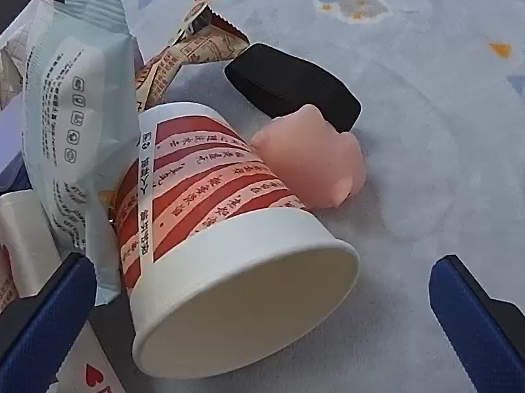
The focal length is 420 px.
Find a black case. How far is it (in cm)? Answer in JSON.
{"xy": [291, 88], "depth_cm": 17.2}
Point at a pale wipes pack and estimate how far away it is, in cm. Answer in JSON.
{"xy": [81, 122], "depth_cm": 10.1}
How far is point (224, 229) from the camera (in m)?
0.100
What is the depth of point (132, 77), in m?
0.100
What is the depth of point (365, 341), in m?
0.138
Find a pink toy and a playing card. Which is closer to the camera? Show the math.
Pink toy: at (318, 163), depth ~ 14.8 cm
Playing card: at (105, 392), depth ~ 11.2 cm
Depths: 11.2 < 14.8
Answer: playing card
